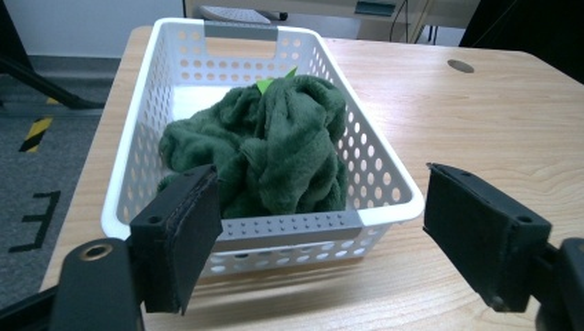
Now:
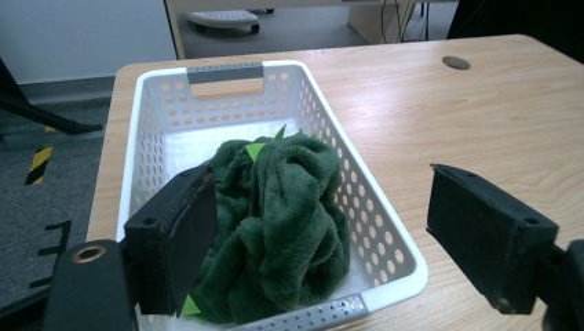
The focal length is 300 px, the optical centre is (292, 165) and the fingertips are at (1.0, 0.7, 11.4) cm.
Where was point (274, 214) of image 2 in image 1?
[279, 130]
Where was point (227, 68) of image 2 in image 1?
[243, 26]
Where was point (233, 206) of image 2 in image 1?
[236, 140]
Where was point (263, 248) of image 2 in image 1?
[266, 161]
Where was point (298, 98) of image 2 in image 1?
[307, 67]
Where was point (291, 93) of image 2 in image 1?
[301, 61]
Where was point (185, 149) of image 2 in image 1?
[192, 100]
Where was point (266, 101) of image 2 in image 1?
[276, 66]
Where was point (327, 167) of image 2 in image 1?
[334, 100]
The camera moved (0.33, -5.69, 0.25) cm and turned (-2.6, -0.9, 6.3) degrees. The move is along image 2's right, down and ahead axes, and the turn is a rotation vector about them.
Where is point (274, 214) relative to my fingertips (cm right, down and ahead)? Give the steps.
Match in image 1: (279, 130)
Lens distortion: small
Without the rotation = (279, 130) rotated by (2.6, 0.9, -6.3) degrees = (279, 118)
Shift in y = 118 - 214 = -96 px
Pixels from centre = 118 - 165 = -47 px
Depth = (focal length × move down - pixels from centre × move ahead) / shift = (300 × (-5.69) - (-47) × 0.25) / (-96) = (-1707 - (-11.75)) / (-96) = -1695.25 / (-96) = 17.7 cm
Right of the camera = (x - centre x) × depth / focal length = (274 - 292) × 17.7 / 300 = -1.1 cm
Down from the camera = (y - centre y) × depth / focal length = (214 - 165) × 17.7 / 300 = 2.9 cm
From the fingertips = (right, down, depth) - fingertips = (-1.1, 2.9, 17.7) - (1.0, 0.7, 11.4) = (-2.1, 2.2, 6.3) cm
Between the fingers? no
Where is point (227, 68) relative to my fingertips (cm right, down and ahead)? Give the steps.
Match in image 1: (243, 26)
Lens distortion: small
Without the rotation = (243, 26) rotated by (2.6, 0.9, -6.3) degrees = (231, 16)
Shift in y = 16 - 68 = -52 px
Pixels from centre = 16 - 165 = -149 px
Depth = (focal length × move down - pixels from centre × move ahead) / shift = (300 × (-5.69) - (-149) × 0.25) / (-52) = (-1707 - (-37.25)) / (-52) = -1669.75 / (-52) = 32.1 cm
Right of the camera = (x - centre x) × depth / focal length = (227 - 292) × 32.1 / 300 = -7.0 cm
Down from the camera = (y - centre y) × depth / focal length = (68 - 165) × 32.1 / 300 = -10.4 cm
From the fingertips = (right, down, depth) - fingertips = (-7.0, -10.4, 32.1) - (1.0, 0.7, 11.4) = (-8.0, -11.1, 20.7) cm
Between the fingers? no
